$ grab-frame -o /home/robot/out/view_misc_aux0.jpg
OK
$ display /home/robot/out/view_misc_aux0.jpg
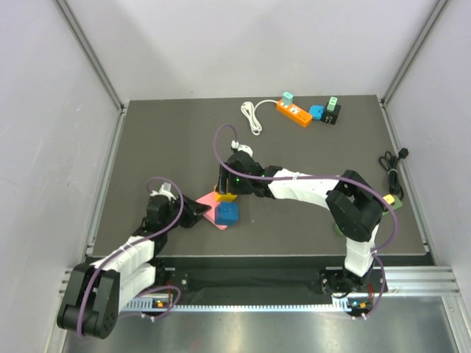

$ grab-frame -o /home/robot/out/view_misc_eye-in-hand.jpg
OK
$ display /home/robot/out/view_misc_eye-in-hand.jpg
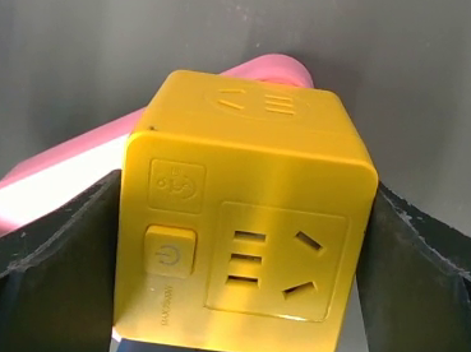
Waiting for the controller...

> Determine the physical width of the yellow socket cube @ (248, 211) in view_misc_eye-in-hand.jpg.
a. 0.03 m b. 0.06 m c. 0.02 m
b
